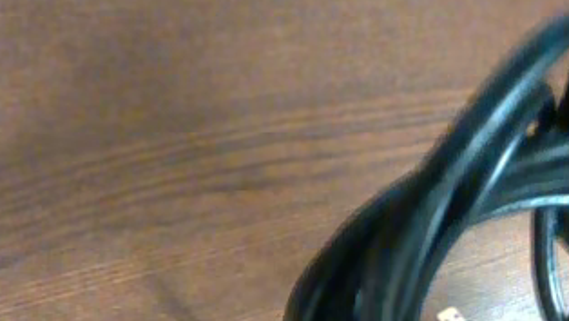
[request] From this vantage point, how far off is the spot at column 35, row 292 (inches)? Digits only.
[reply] 10.1
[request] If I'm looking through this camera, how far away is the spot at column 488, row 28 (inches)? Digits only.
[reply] 14.9
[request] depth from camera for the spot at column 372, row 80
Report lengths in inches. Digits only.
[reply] 13.3
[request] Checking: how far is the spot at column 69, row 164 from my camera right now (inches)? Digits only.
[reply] 10.8
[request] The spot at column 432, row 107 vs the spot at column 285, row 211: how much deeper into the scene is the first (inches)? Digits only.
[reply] 1.8
